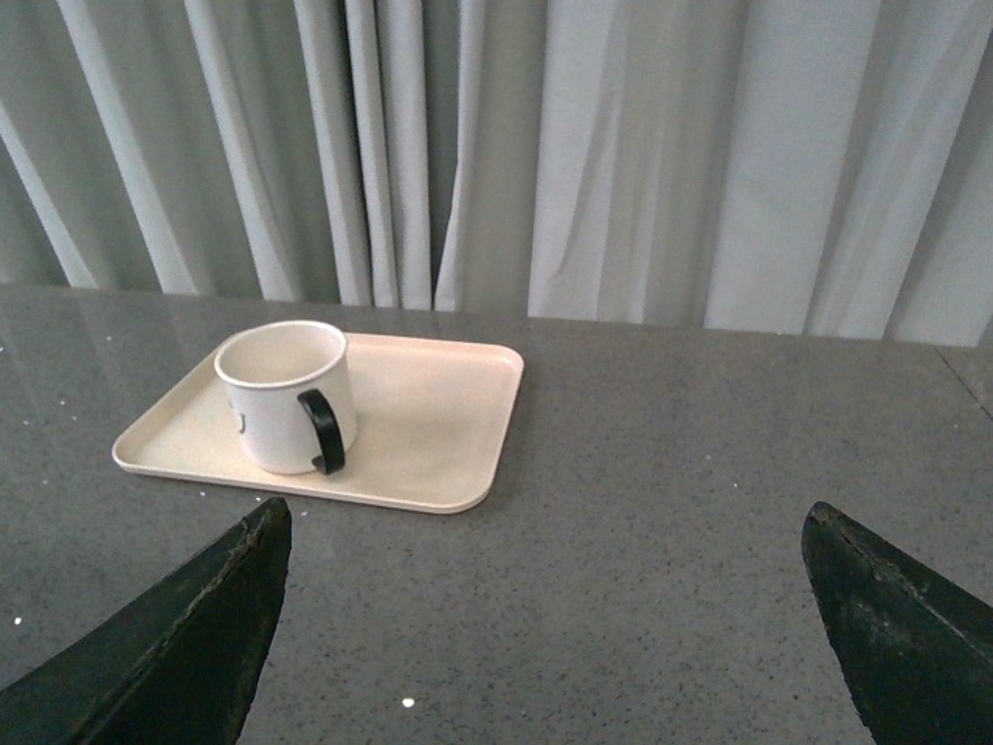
- depth at the mug (centimeters): 42
- object width the mug (centimeters): 8
